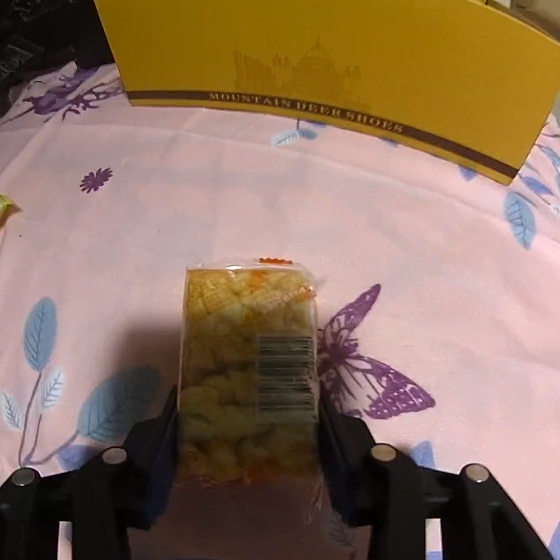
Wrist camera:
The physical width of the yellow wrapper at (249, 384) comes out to 1.7 inches.
